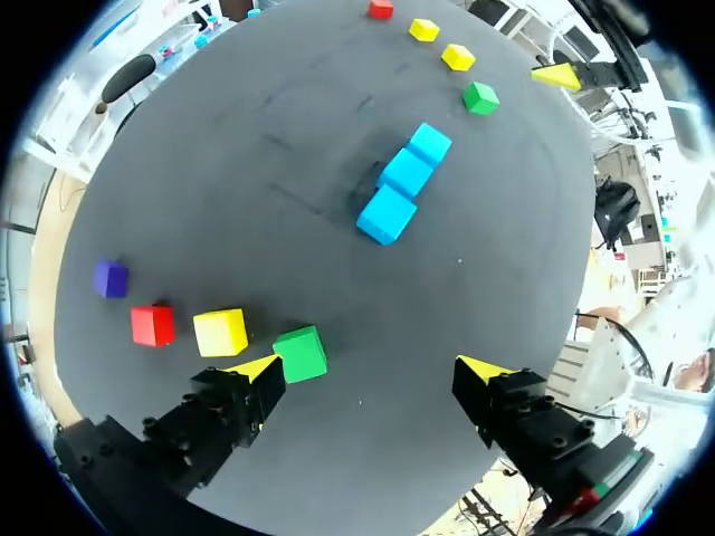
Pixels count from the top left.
### What is the depth value of pixel [267, 429], in centimeters? Just the number.
16.0

### Depth of pixel [535, 280] minus depth of pixel [364, 388], in centimeters? Just the number.
4.1

### What depth would a depth sensor at the camera report for pixel [505, 219], in centimeters? Just the number.
21.4

### What distance separates pixel [493, 204] from the camera, in centimeters? Just the number.
21.1

### Find which of pixel [455, 218] and pixel [192, 331] lies farther from the camera.
pixel [455, 218]

